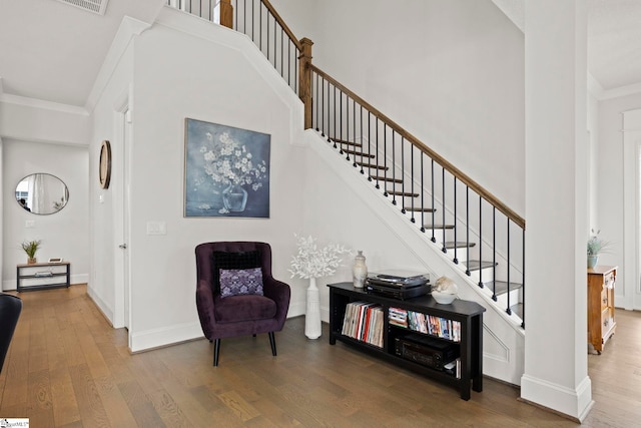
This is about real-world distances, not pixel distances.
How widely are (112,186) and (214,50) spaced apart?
190 centimetres

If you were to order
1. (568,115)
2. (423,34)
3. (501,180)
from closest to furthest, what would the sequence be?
(568,115) → (501,180) → (423,34)

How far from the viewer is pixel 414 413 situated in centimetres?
226

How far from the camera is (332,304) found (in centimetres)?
352

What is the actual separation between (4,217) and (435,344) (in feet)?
22.4

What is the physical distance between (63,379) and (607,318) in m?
4.72

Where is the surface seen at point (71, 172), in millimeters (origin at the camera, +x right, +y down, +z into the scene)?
(-4411, -728, 6555)

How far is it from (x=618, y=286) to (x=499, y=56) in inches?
137

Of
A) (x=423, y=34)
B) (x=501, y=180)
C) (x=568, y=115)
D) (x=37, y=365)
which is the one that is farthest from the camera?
(x=423, y=34)

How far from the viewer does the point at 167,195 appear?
11.6 feet

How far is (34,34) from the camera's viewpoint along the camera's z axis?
343 cm

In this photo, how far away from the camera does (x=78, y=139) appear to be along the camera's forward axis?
5777 millimetres

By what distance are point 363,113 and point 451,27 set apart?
1.56 meters

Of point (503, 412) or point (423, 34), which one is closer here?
point (503, 412)

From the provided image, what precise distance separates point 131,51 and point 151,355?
272cm

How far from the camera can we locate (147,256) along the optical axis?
3406 millimetres

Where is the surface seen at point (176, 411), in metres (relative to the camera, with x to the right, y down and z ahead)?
(-0.89, 1.22, 2.28)

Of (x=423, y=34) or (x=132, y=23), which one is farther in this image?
(x=423, y=34)

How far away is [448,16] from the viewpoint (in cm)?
438

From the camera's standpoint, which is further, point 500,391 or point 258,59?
point 258,59

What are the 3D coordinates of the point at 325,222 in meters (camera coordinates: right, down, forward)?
(0.05, 0.09, 4.27)

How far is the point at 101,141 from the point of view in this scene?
4.89m

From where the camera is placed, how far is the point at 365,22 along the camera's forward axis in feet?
17.9
